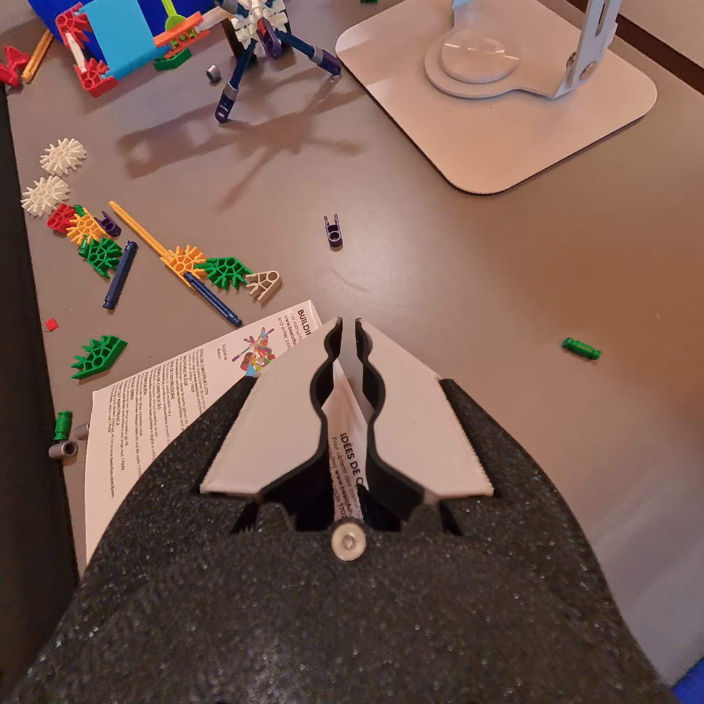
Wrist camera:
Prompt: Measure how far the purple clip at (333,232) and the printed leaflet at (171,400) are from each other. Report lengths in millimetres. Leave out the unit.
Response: 148

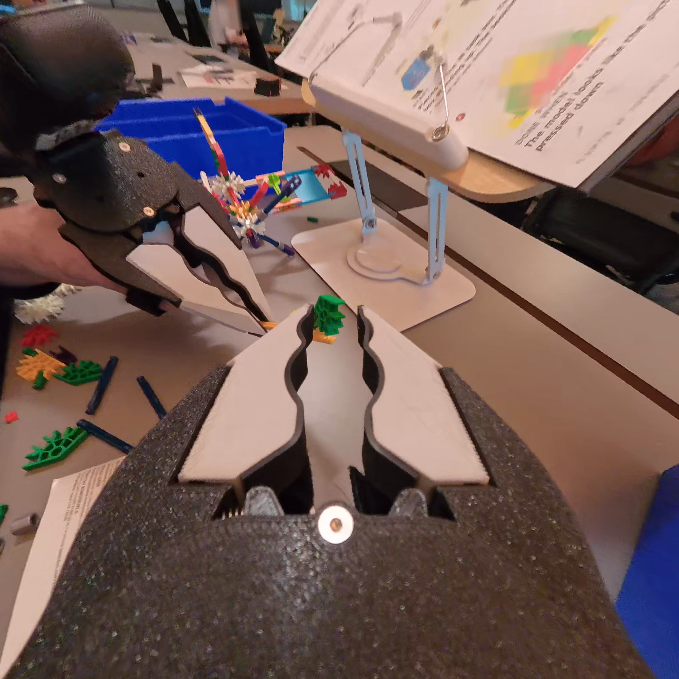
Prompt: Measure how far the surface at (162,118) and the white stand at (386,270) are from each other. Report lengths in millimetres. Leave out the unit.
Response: 493

